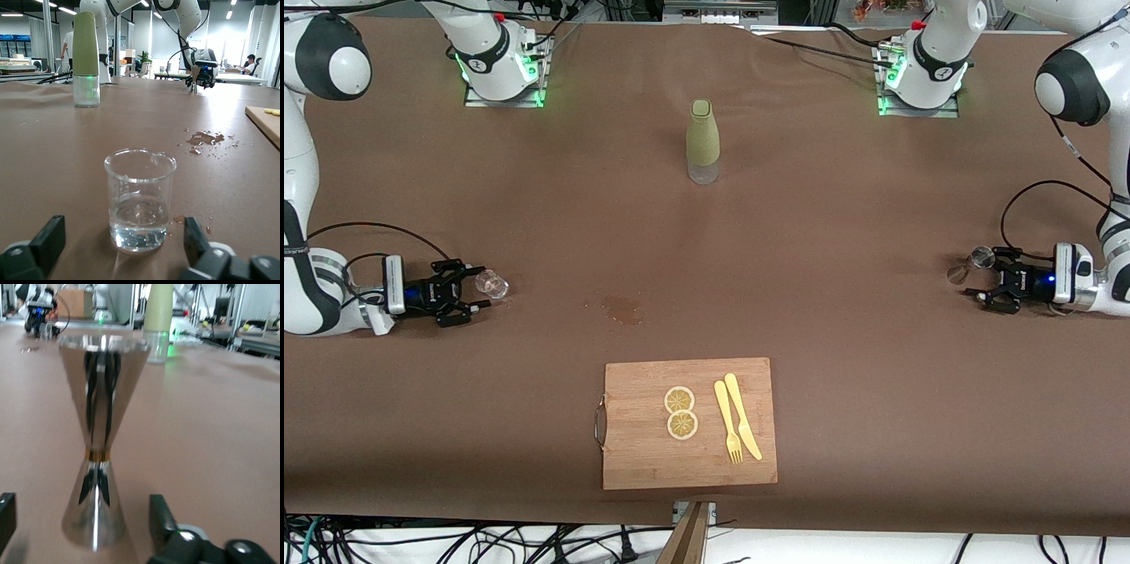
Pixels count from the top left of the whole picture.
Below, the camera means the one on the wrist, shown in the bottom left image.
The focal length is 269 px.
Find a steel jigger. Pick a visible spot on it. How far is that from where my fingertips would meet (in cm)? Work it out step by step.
Where the fingertips would meet: at (83, 502), depth ≈ 16.4 cm
Steel jigger: at (95, 440), depth ≈ 15.7 cm
Forward = object depth - fingertip depth = 15.7 - 16.4 = -0.7 cm
Right of the fingertips ≈ 0.8 cm
Down from the fingertips ≈ -3.9 cm
Total distance = sqrt(forward^2 + right^2 + down^2) = sqrt((-0.7)^2 + 0.8^2 + (-3.9)^2) = 4.0 cm
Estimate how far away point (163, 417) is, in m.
0.352
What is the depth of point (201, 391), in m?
0.481
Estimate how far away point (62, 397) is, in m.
0.404
